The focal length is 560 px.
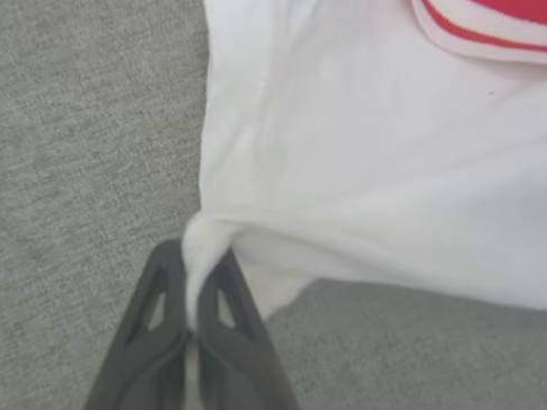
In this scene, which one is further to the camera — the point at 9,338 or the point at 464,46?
the point at 464,46

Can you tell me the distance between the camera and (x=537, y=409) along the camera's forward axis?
0.463 ft

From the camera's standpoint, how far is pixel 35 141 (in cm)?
13.9

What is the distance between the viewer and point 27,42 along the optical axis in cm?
14.8

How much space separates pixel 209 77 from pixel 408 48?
0.056 meters

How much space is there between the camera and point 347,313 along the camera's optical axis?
5.55 inches

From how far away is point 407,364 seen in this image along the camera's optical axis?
141 millimetres

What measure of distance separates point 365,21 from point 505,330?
0.291 feet

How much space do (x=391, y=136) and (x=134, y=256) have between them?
0.070m

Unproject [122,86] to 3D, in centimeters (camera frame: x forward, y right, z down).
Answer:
(14.6, -4.1, -3.2)

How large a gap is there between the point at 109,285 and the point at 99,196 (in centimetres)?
2.3

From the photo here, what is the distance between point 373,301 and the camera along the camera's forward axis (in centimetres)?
14.3

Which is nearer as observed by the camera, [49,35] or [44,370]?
[44,370]

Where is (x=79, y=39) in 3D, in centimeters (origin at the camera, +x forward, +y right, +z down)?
(14.9, -5.4, -4.6)

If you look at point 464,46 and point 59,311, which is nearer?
point 59,311

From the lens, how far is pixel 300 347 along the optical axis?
0.450 feet

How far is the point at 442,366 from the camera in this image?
0.465 ft

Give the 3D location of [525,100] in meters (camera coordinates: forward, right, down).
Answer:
(0.144, 0.062, -0.026)

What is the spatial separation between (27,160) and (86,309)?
0.138 feet

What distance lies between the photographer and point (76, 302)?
130mm

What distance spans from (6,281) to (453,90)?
0.405 ft
